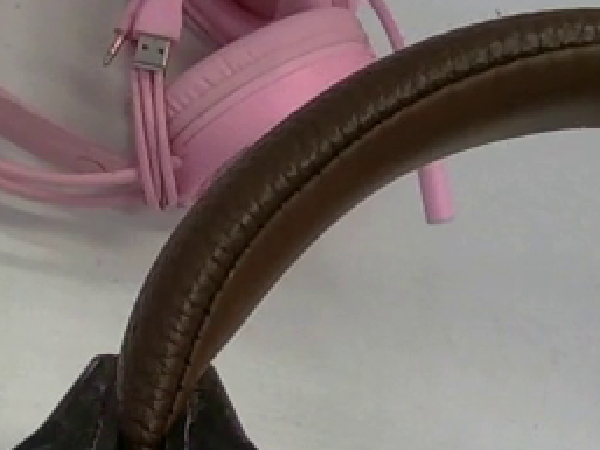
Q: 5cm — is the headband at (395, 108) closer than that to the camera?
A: no
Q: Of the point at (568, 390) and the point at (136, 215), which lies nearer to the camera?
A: the point at (136, 215)
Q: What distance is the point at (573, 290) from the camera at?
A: 51.9cm
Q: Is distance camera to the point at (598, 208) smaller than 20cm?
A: no
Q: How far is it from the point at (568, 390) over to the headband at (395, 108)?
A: 41.4cm
